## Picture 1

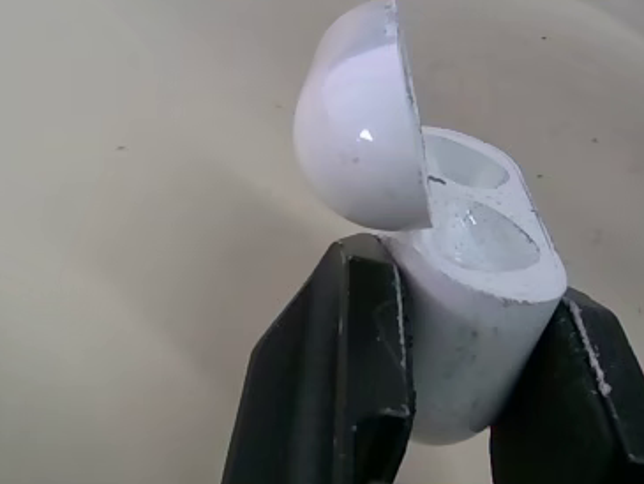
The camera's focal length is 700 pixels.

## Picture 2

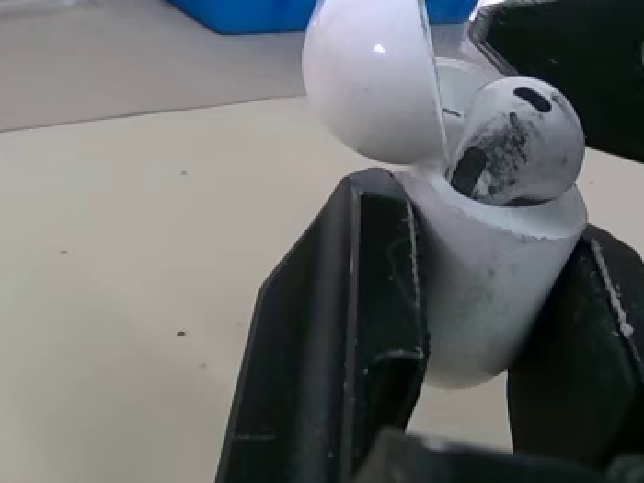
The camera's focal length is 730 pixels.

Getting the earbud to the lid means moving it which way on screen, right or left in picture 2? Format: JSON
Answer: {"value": "left"}
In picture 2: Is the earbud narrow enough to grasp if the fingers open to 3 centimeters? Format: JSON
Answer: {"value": true}
